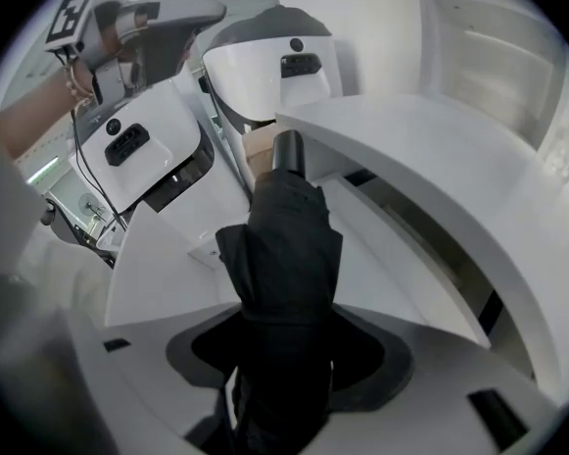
How far off is the black folded fabric umbrella seen at (285, 274) from whoever took this picture? No need to be exact. Say it as you would aloud.
=> Eight centimetres
Report the depth value at the spot at pixel (188, 219). No need to be exact. Say it as you would aloud.
=> Fifty-nine centimetres
Which is closest to the camera between the spot at pixel (241, 162) and the spot at pixel (263, 196)?
=> The spot at pixel (263, 196)
